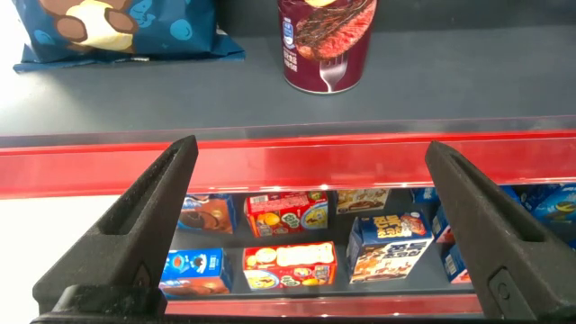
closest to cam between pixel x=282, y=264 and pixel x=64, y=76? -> pixel x=64, y=76
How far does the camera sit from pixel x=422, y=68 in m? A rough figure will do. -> 0.24
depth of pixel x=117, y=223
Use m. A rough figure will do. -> 0.08
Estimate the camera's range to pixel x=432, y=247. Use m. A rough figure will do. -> 0.52
